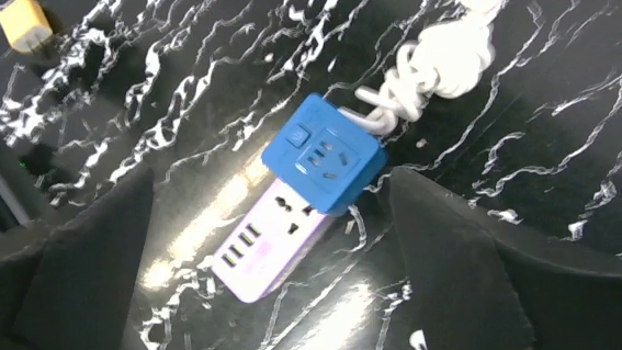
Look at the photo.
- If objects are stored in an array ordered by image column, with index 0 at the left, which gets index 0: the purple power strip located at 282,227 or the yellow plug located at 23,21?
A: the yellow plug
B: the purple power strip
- A
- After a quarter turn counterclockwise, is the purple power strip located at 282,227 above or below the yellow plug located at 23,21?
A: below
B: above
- B
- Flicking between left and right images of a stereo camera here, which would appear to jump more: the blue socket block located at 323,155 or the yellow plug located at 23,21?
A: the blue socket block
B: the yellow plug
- A
